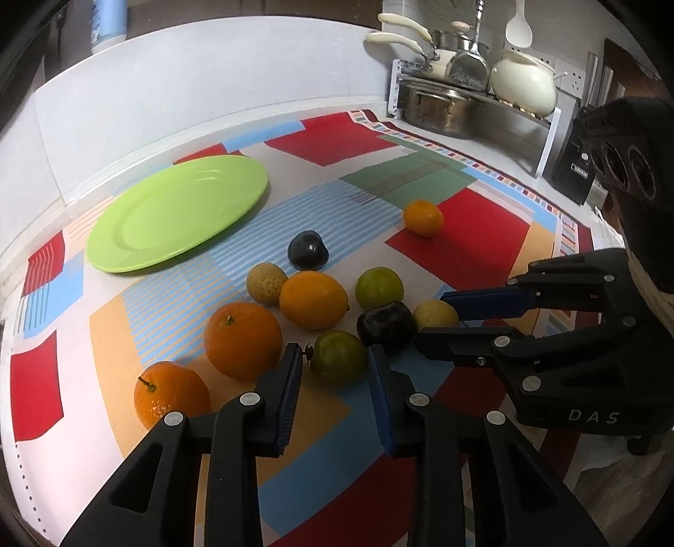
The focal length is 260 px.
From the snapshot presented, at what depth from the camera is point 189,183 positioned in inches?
10.66

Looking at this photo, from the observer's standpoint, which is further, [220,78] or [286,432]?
[220,78]

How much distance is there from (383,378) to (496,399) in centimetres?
8.7

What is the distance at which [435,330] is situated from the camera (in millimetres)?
118

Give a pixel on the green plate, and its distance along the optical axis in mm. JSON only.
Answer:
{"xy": [177, 211], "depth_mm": 231}

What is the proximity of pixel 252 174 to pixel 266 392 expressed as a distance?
9.54 inches

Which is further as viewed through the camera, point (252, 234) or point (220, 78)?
point (220, 78)

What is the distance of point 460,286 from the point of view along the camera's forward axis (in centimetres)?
17.6

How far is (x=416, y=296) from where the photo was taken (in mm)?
169

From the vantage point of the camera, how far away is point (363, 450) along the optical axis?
0.104m

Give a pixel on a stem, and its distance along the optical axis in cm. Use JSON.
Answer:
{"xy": [309, 352], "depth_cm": 12.1}

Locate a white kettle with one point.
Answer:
(522, 82)

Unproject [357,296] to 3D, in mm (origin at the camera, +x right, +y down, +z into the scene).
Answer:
(14, 6, 150)

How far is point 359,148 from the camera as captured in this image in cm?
35.8

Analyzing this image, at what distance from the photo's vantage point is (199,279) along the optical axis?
174mm

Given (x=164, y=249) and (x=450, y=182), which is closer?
(x=164, y=249)

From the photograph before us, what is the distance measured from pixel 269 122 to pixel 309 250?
1.156ft

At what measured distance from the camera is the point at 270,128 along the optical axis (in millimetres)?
384

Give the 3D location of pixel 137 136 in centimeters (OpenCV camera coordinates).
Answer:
(-28.7, -21.7, 24.8)

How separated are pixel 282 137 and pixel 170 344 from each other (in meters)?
0.380
